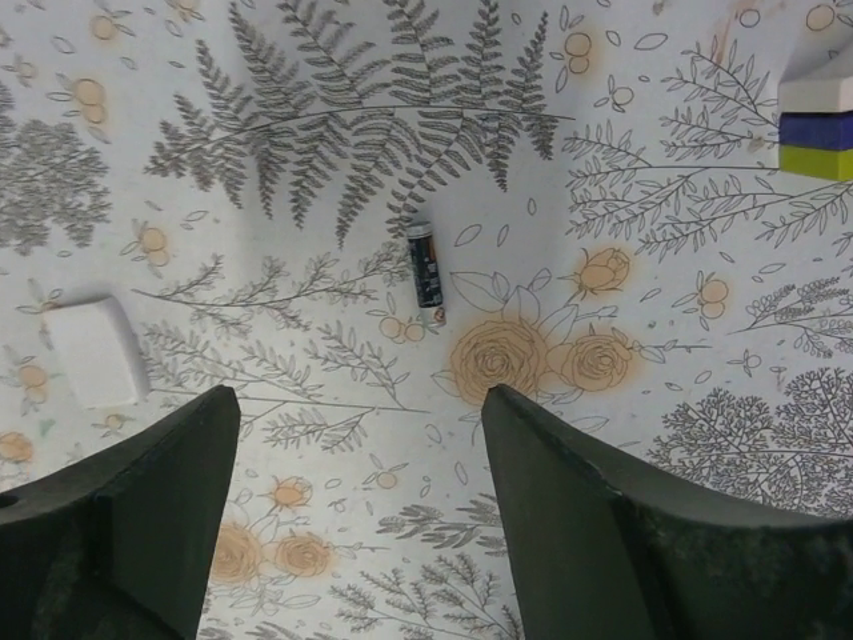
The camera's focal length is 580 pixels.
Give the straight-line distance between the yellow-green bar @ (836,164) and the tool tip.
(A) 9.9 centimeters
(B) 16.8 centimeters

(B)

